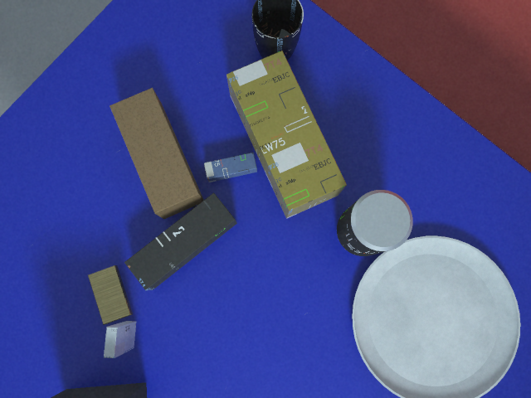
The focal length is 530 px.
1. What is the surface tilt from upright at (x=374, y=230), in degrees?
90
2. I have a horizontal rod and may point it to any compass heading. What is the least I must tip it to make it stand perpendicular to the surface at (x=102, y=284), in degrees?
90
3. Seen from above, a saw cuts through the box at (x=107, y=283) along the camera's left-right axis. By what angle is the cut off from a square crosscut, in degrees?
21
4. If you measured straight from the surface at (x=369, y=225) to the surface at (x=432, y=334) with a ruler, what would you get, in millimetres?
198
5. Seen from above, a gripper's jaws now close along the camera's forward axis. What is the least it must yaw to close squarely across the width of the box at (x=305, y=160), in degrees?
66
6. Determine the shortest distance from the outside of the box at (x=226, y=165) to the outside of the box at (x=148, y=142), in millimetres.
15
